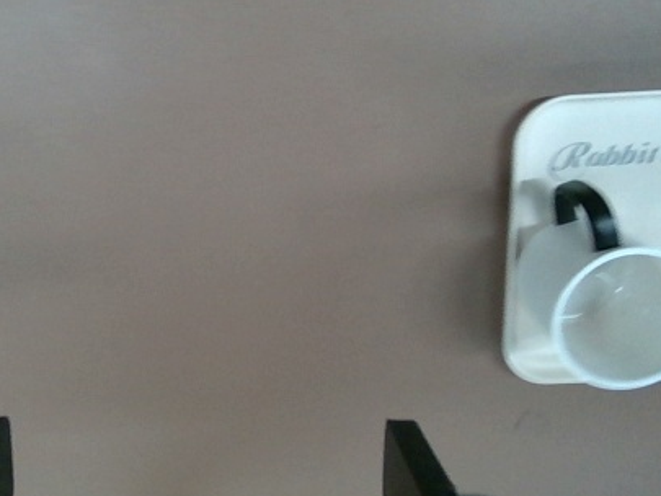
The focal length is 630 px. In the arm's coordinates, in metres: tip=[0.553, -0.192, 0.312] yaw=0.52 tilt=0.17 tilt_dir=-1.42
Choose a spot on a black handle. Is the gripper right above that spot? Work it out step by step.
Black handle: at (575, 194)
Where the gripper would land: (249, 192)
Offset right in the image ≈ 0.210 m
Offset up in the image ≈ 0.010 m
Image right, in the arm's axes = (cos(yaw), sin(yaw)) = (cos(0.52), sin(0.52)) = (0.868, 0.497)
Image up, in the arm's axes = (-sin(yaw), cos(yaw)) = (-0.497, 0.868)
Move = offset right * image right + offset up * image up = 0.210 * (0.868, 0.497) + 0.010 * (-0.497, 0.868) = (0.177, 0.113) m
Goal = tip + move = (0.553, -0.192) + (0.177, 0.113) = (0.730, -0.079) m
Distance to move = sqrt(0.177^2 + 0.113^2) = 0.210 m
Lined up (within 0.02 m)? 0.210 >= 0.02, so no
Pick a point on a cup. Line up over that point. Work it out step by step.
Cup: at (625, 312)
Where the gripper would land: (249, 192)
Offset right in the image ≈ 0.272 m
Offset up in the image ≈ -0.084 m
Image right, in the arm's axes = (cos(yaw), sin(yaw)) = (cos(0.52), sin(0.52)) = (0.868, 0.497)
Image up, in the arm's axes = (-sin(yaw), cos(yaw)) = (-0.497, 0.868)
Move = offset right * image right + offset up * image up = 0.272 * (0.868, 0.497) + (-0.084) * (-0.497, 0.868) = (0.278, 0.062) m
Goal = tip + move = (0.553, -0.192) + (0.278, 0.062) = (0.831, -0.130) m
Distance to move = sqrt(0.278^2 + 0.062^2) = 0.285 m
Already lined up (within 0.02 m)? 0.285 >= 0.02, so no
